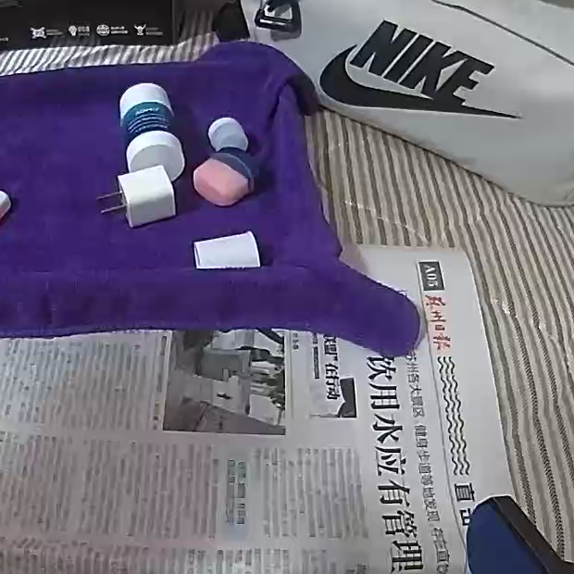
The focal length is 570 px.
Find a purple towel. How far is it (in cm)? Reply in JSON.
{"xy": [67, 278], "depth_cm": 27.8}
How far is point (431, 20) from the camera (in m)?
0.320
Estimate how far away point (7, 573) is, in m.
0.228
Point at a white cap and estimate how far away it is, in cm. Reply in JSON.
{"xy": [225, 253], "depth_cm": 29.5}
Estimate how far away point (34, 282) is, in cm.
27.6
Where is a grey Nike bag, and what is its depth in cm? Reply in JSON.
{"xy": [474, 47], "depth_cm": 31.5}
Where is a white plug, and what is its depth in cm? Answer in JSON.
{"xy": [145, 197], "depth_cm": 32.4}
